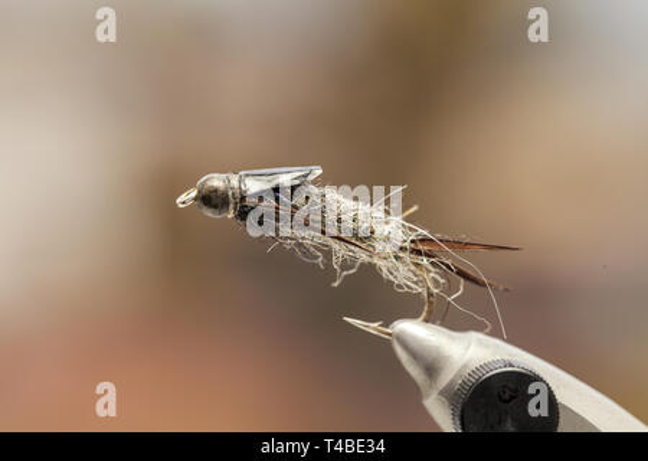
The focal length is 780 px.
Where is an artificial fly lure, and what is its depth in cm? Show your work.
Pixel: (354, 235)
Opposite edges: (199, 180), (504, 287)
Apparent size = √((504 - 199)² + (287 - 180)²) = 323 px
Real size ≈ 1.9 cm
Depth = focal length × real size / apparent size = 780 × 1.9 / 323 = 4.6 cm
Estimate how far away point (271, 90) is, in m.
0.052
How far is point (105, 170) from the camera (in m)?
0.051
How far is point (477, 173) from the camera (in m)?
0.052
